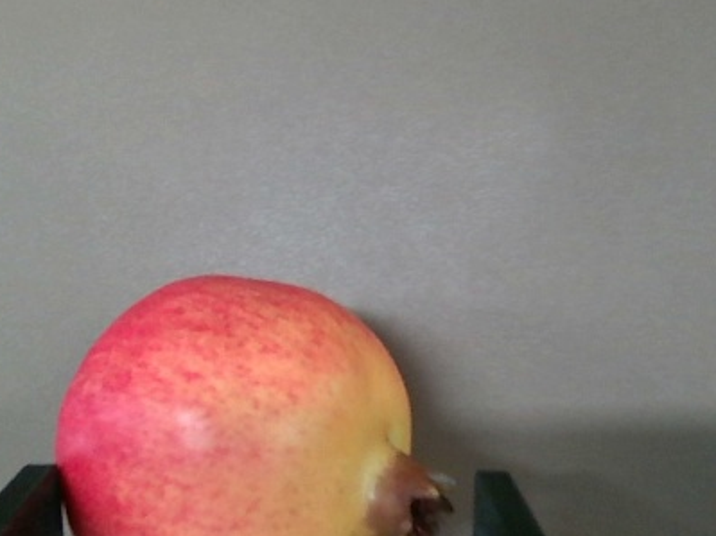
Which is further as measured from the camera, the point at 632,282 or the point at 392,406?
the point at 632,282

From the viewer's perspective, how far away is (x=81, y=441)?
14.0 cm

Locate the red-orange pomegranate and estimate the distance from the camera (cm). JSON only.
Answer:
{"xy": [228, 445], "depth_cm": 13.0}

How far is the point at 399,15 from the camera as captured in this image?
0.202 meters

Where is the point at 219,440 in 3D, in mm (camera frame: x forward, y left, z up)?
(130, 26, -32)

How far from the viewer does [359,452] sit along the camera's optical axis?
5.43 inches

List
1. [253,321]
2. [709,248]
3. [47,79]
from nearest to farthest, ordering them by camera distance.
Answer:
[253,321], [709,248], [47,79]

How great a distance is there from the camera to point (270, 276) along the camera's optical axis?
203 millimetres

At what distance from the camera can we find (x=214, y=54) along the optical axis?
0.700 feet

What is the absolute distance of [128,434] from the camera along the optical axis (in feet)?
0.441

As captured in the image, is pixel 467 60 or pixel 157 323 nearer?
pixel 157 323

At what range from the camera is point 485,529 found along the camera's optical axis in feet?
0.460

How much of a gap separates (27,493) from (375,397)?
0.071m

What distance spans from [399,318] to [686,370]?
7.4 cm

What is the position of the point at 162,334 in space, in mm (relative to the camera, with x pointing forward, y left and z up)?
(141, 40, -13)

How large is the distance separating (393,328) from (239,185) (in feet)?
0.207

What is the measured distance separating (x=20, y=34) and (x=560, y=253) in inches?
7.52

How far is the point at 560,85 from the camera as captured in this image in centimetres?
19.2
